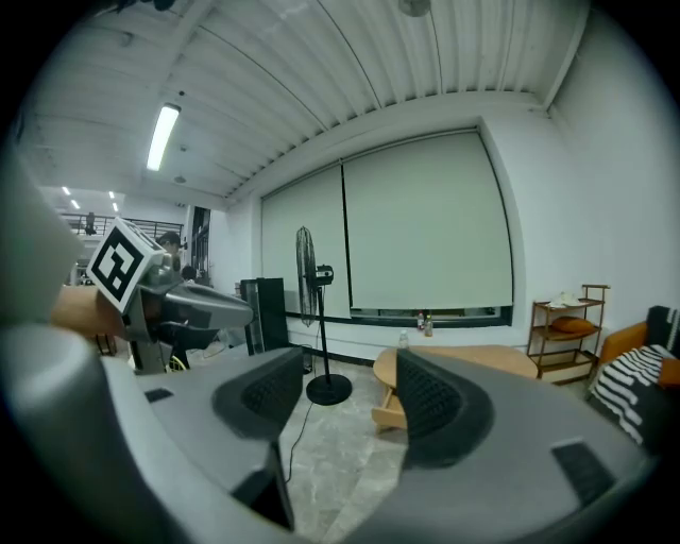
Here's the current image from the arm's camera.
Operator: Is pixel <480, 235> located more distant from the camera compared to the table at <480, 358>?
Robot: Yes
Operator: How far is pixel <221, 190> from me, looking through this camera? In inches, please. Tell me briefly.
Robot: In this image, the depth of pixel <221, 190> is roughly 107.0in.
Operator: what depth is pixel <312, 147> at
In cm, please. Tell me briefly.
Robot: The distance between the lens and pixel <312, 147> is 187.7cm.
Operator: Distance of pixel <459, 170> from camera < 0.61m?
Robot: No
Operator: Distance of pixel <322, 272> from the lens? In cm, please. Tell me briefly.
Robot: The distance between the lens and pixel <322, 272> is 126.0cm.
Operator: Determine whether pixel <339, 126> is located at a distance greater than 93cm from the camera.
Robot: Yes
